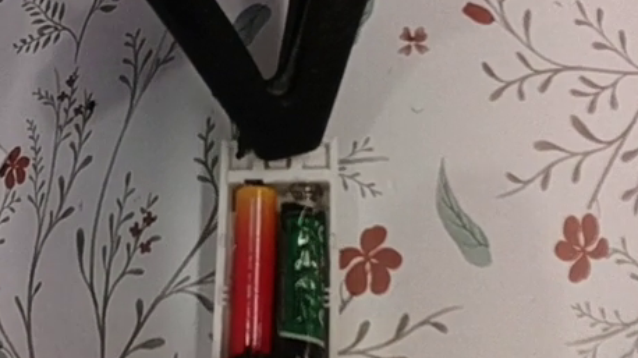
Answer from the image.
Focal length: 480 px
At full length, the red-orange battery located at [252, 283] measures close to 3.8 cm.
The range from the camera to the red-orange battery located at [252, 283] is 10.4 cm.
